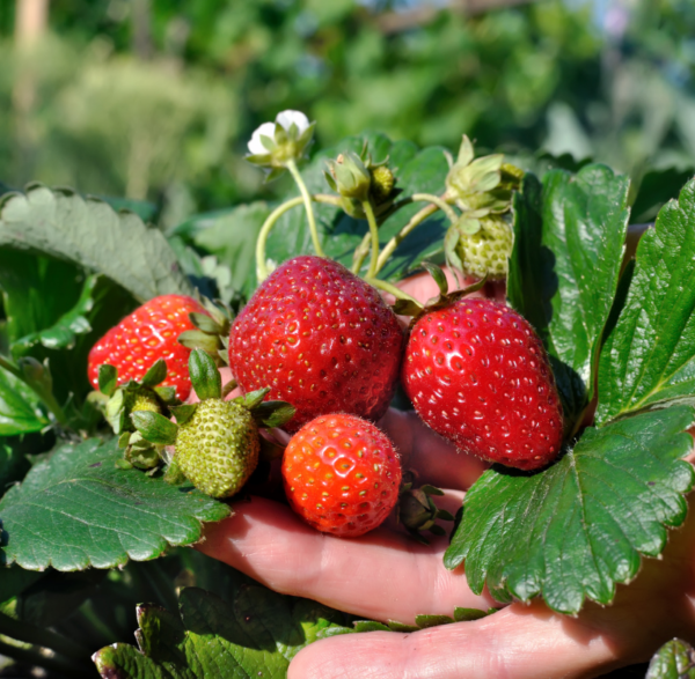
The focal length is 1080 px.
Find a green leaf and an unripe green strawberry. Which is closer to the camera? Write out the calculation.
Green leaf: at (570, 268), depth ≈ 27.3 cm
Unripe green strawberry: at (212, 430), depth ≈ 23.1 cm
Comparison: 23.1 < 27.3
Closer to the camera: unripe green strawberry
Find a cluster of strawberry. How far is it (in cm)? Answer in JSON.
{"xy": [329, 388], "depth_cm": 24.7}
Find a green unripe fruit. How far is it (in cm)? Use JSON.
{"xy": [218, 447], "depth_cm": 23.0}
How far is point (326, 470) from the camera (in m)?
0.24
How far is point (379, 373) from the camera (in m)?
0.25
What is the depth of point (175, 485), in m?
0.24
